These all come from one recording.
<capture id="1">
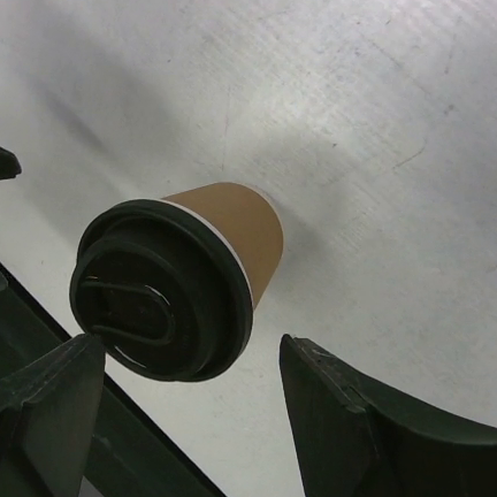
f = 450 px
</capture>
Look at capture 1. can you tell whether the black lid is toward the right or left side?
left
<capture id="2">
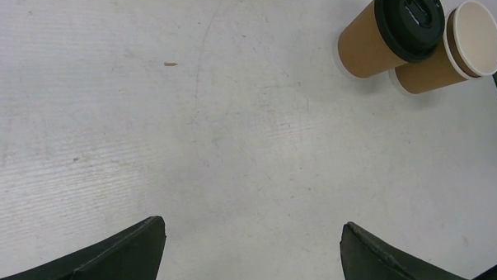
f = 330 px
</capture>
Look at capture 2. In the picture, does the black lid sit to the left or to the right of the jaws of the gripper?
right
